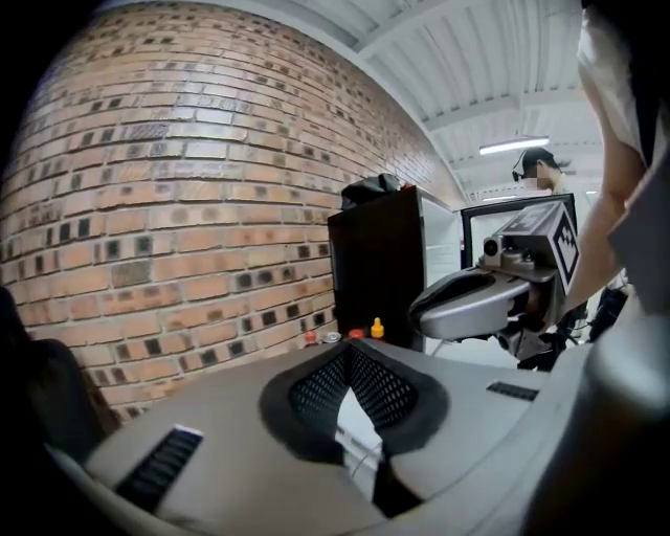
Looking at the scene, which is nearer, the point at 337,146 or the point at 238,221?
the point at 238,221

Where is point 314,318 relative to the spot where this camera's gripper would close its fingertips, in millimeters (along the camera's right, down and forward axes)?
(-113, 135, 428)

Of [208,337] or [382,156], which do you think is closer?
[208,337]

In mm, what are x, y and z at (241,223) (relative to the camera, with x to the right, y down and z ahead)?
(-286, -117, 387)

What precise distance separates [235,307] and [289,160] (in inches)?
19.77

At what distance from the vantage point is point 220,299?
34.9 cm

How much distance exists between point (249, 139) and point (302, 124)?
0.244m

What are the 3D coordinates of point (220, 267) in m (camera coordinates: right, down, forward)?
(-0.323, 0.005, 0.352)

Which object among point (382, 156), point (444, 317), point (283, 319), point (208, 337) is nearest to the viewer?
point (444, 317)

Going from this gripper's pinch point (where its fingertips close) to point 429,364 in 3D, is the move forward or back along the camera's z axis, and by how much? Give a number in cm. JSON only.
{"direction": "back", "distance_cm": 4.4}

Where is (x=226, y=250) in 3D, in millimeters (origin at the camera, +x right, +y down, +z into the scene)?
(-312, -39, 363)

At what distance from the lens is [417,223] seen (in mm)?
333

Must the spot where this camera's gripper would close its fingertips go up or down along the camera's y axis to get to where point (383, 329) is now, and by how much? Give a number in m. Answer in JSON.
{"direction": "down", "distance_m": 0.113}

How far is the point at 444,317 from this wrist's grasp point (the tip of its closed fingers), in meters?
0.076

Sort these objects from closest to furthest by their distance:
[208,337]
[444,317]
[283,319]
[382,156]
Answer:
[444,317], [208,337], [283,319], [382,156]

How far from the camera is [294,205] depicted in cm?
49.9

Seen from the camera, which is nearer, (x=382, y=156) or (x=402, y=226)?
(x=402, y=226)

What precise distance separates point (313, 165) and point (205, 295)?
563 mm

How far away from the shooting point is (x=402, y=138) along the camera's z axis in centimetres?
111.5

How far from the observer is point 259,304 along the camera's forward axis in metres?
0.416

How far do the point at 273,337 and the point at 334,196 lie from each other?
56.6 centimetres

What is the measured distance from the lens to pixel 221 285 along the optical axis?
0.352m

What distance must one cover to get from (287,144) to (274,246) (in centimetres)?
37.3

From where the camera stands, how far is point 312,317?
53.1 centimetres

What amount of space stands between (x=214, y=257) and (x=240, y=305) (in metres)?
0.146

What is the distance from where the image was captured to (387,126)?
3.135ft

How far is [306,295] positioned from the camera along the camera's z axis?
20.42 inches
